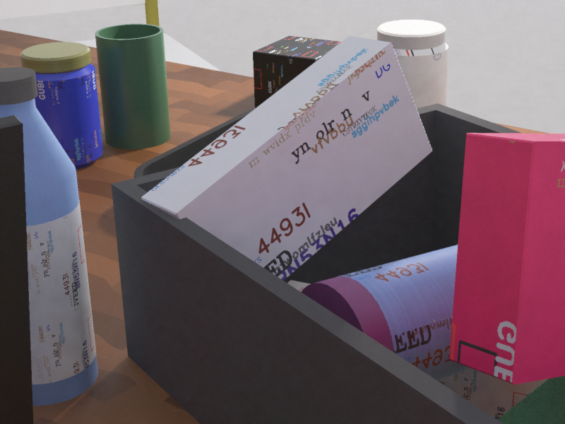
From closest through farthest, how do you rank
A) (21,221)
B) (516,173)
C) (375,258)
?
(516,173)
(21,221)
(375,258)

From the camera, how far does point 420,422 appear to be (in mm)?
427

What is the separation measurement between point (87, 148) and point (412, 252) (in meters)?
0.364

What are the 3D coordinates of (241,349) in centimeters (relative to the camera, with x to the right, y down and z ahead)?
(-2.1, 7.1, 54.7)

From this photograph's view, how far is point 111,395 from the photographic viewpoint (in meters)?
0.646

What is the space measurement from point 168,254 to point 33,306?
0.087 metres

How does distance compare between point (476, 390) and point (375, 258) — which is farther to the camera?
point (375, 258)

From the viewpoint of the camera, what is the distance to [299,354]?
1.630 feet

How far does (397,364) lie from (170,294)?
20.0 centimetres

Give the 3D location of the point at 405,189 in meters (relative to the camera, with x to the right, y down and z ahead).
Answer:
(0.088, -0.016, 0.765)

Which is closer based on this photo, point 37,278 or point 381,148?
point 37,278

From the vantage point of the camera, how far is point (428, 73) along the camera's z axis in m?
1.047

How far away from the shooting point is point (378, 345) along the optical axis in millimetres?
456

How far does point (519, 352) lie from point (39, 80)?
2.129 ft

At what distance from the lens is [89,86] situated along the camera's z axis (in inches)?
38.89

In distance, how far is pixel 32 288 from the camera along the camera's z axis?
0.607 meters

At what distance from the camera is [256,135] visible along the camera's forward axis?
2.042 ft

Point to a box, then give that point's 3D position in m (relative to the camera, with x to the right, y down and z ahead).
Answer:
(304, 158), at (0.013, -0.032, 0.631)
